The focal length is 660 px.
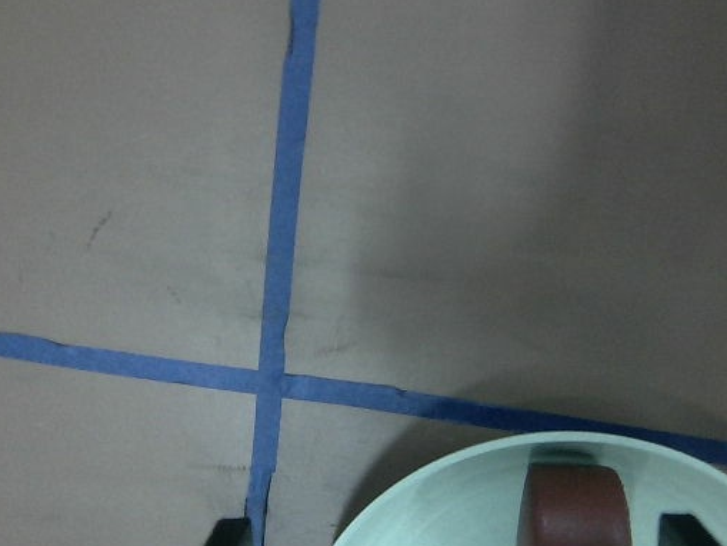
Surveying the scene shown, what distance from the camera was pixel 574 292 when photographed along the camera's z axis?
0.24 m

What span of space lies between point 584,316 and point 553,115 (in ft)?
0.24

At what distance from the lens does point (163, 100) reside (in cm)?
24.1

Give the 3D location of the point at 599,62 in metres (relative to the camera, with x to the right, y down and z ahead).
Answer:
(0.079, -0.071, 0.219)

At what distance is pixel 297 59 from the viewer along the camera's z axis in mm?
232

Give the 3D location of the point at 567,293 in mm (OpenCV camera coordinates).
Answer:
(74, 8, 236)

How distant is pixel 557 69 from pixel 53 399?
0.755 ft

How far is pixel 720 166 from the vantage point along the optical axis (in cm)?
22.1

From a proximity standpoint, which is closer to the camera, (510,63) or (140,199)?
(510,63)

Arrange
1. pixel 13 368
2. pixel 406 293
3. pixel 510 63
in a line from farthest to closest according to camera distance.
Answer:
pixel 13 368 → pixel 406 293 → pixel 510 63

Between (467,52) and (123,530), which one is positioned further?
(123,530)

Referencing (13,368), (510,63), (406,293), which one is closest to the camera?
(510,63)

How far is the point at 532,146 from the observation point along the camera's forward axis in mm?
228

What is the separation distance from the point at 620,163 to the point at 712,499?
0.416ft

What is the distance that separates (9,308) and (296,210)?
121mm

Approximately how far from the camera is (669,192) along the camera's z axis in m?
0.22

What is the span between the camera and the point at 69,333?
0.27 meters

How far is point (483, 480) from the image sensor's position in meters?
0.25

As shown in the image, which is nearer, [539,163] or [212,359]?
[539,163]

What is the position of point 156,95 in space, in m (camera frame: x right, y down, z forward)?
(-0.073, -0.063, 0.241)

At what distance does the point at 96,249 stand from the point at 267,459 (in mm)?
105

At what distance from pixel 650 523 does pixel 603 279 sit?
3.89 inches

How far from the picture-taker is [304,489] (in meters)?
0.27
